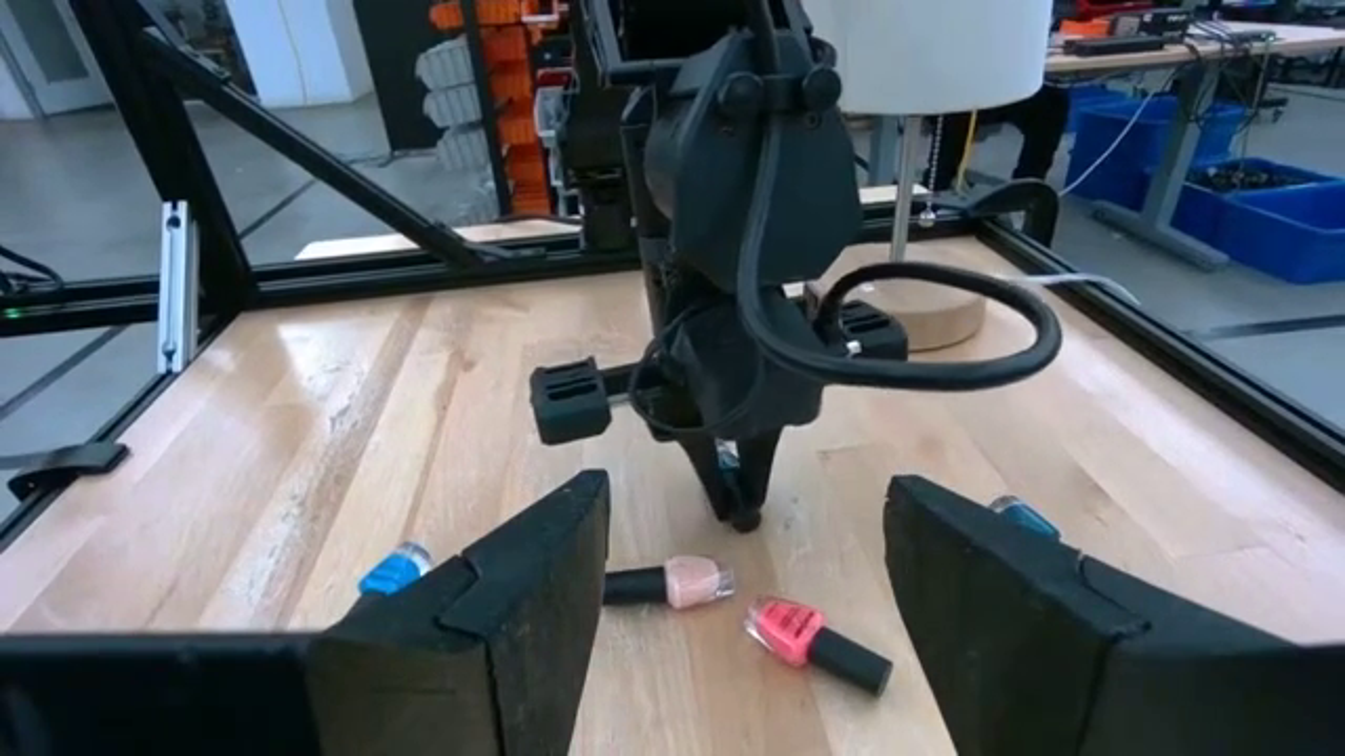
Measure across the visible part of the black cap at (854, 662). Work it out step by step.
Physical size ~ 3.2 cm
Opposite edges: (812, 641), (887, 679)
Size in the image = sqrt((887 - 812)**2 + (679 - 641)**2) = 84 px
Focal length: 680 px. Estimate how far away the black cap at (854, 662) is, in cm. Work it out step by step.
Distance from the camera = focal length * physical size / size in the image = 680 * 3.2 / 84 = 25.9 cm
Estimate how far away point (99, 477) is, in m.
0.426
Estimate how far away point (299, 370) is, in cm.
53.2
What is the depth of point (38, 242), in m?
3.001
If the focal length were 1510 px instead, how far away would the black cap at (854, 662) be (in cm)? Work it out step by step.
Distance from the camera = focal length * physical size / size in the image = 1510 * 3.2 / 84 = 57.5 cm
